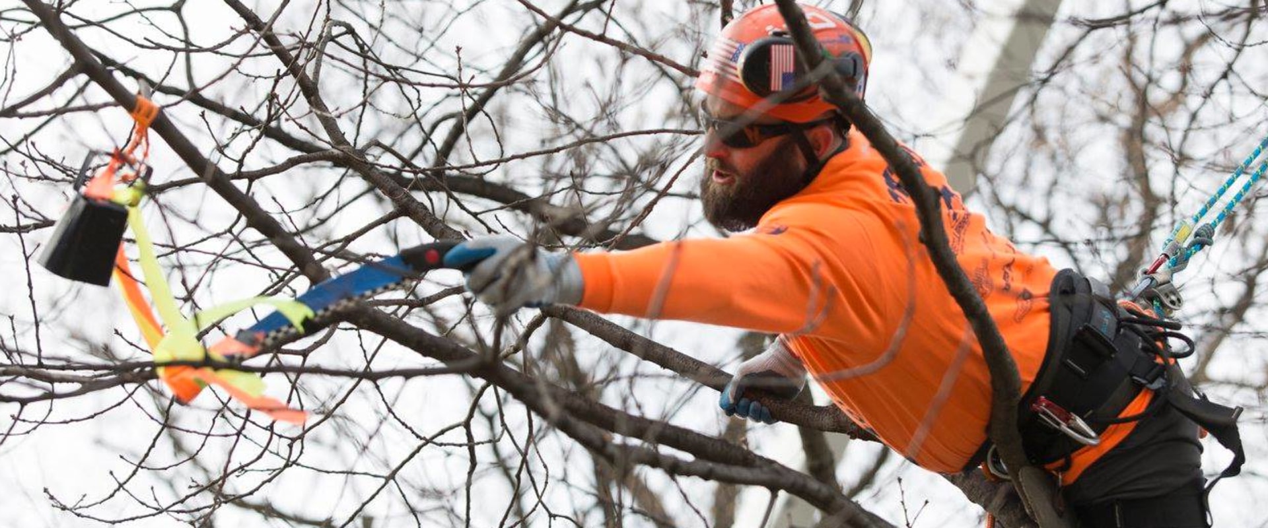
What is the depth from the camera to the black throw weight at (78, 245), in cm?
456.2
